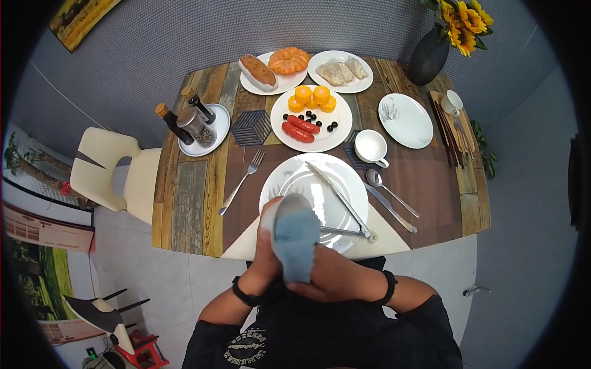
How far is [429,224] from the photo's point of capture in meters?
0.427

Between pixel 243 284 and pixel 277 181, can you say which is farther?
pixel 277 181

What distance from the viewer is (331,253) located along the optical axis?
290 mm

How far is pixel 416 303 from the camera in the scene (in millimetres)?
252

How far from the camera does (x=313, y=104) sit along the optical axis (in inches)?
19.53

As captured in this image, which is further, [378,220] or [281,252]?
[378,220]

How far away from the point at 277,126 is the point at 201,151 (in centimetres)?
23.2

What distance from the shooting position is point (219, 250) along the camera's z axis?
44.0 cm

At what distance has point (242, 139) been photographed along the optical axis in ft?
1.698

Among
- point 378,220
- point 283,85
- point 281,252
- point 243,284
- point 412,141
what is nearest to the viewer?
point 281,252

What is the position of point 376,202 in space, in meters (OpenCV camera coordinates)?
(0.207, 0.051, 0.444)

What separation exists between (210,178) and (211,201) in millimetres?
66

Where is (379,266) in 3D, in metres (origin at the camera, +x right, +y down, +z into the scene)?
(0.308, 0.301, 0.586)

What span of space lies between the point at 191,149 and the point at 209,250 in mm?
302

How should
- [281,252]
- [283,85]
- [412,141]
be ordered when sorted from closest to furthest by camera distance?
[281,252] < [412,141] < [283,85]

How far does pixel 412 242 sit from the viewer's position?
41.7 centimetres

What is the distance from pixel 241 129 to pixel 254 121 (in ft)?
0.151

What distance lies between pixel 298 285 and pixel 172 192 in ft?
1.490

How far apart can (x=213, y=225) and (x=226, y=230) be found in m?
0.039

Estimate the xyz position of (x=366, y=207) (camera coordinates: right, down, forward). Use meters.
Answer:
(0.172, 0.059, 0.428)

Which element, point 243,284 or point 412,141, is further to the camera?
point 412,141

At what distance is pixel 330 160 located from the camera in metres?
0.471

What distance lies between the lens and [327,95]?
46.1 centimetres
